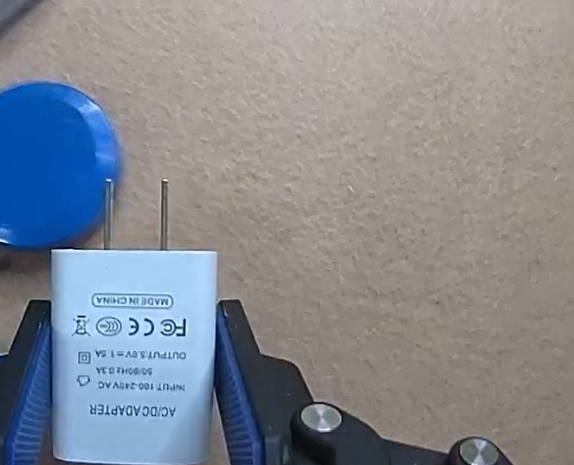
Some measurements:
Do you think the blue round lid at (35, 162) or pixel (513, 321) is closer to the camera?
the blue round lid at (35, 162)

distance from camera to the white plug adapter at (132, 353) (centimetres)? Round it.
about 11cm

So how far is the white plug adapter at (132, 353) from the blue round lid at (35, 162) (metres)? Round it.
about 0.06m

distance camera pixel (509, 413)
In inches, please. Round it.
about 7in

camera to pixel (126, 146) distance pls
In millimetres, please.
about 153mm

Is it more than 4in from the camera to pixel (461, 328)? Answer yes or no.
yes

